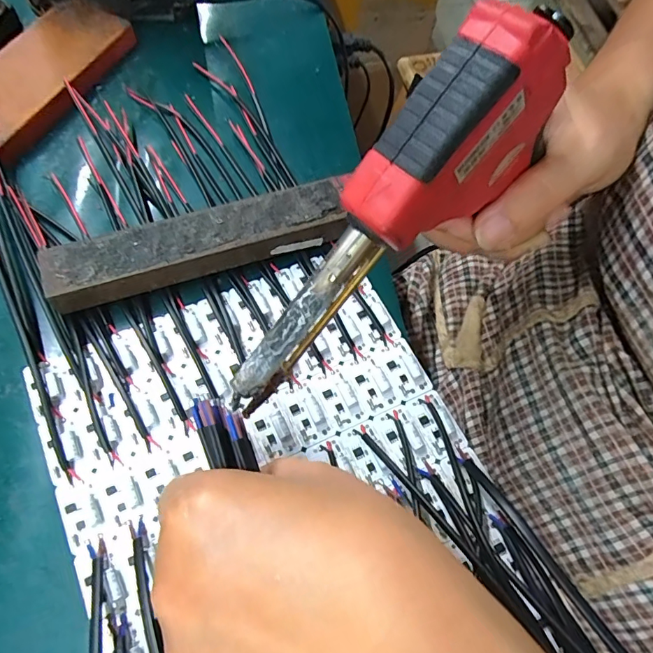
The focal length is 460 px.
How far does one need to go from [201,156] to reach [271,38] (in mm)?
131

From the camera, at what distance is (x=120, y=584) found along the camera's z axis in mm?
192

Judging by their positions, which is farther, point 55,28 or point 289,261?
point 55,28

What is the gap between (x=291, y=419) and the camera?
23.7cm

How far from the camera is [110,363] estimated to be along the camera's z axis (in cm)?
24.5

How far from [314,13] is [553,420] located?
1.175 feet

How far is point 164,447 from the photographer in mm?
226

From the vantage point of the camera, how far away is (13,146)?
30.7 centimetres

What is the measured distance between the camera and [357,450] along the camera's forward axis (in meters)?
0.232

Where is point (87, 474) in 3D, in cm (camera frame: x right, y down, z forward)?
(-11.9, 7.4, 21.7)

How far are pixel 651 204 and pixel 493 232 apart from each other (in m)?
0.073

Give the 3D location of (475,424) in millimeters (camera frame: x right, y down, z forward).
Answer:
(95, 64, 295)

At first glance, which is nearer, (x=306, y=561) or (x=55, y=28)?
(x=306, y=561)

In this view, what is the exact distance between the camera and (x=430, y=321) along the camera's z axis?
364 millimetres

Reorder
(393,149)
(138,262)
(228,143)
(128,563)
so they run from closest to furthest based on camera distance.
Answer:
(393,149)
(128,563)
(138,262)
(228,143)

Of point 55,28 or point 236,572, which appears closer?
point 236,572

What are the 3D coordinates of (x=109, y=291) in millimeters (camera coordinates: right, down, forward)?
(-119, -18, 248)

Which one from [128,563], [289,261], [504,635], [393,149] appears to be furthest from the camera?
[289,261]

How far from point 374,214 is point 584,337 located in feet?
0.544

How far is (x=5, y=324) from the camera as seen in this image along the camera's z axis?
254mm

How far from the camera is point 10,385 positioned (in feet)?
0.777

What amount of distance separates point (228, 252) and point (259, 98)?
0.146 meters

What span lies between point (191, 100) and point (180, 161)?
1.95 inches
